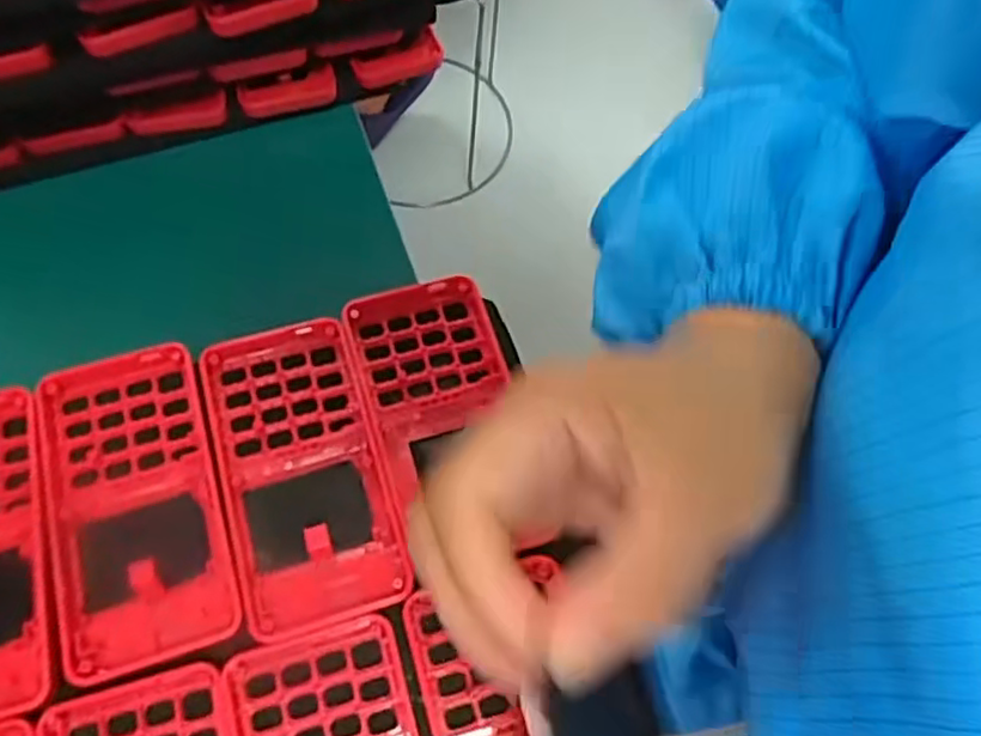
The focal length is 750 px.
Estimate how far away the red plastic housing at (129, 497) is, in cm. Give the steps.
Endpoints: (96, 361), (159, 665)
Real size ≈ 12.1 cm
Apparent size = √((159 - 96)² + (665 - 361)²) = 310 px
Depth = focal length × real size / apparent size = 750 × 12.1 / 310 = 29.3 cm
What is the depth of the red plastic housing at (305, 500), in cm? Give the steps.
Endpoints: (262, 333), (335, 622)
Real size ≈ 12.0 cm
Apparent size = √((335 - 262)² + (622 - 333)²) = 298 px
Depth = focal length × real size / apparent size = 750 × 12.0 / 298 = 30.2 cm
